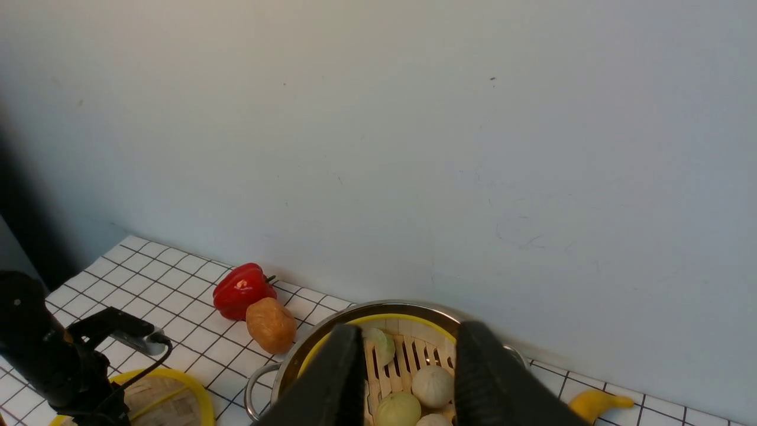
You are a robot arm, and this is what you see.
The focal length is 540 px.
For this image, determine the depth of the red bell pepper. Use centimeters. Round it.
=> about 82 cm
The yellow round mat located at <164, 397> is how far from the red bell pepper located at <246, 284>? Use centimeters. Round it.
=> about 19 cm
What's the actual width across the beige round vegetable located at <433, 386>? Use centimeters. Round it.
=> about 5 cm
